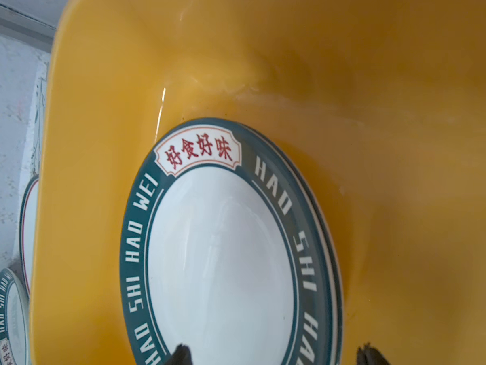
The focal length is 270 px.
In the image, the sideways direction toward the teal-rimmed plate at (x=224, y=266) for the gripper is left.
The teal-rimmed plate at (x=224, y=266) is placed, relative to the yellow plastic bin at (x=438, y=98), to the left in this shot.
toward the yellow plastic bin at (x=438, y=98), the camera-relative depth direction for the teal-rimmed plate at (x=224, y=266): closer
